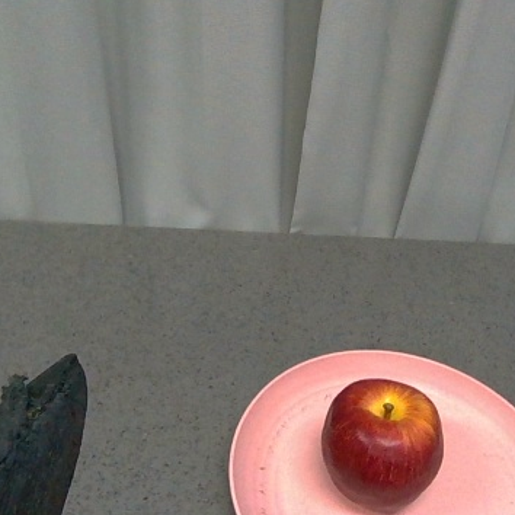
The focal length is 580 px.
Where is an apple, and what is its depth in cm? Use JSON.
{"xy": [380, 434], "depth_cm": 35.2}
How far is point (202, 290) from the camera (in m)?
0.600
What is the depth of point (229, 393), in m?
0.480
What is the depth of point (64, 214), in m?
0.699
